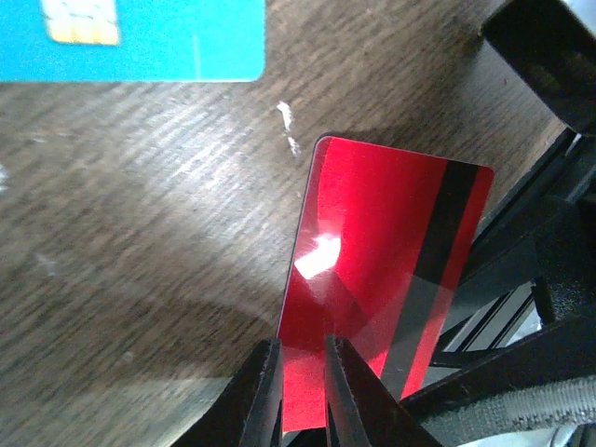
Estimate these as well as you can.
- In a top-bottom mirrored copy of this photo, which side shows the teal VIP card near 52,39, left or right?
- Left.
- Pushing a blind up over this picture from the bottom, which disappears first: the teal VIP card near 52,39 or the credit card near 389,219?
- The credit card.
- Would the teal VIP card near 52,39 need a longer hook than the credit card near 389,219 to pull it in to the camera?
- No.
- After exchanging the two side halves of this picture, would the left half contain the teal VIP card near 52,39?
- No.
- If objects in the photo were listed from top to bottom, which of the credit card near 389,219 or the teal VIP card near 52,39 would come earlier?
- The teal VIP card.
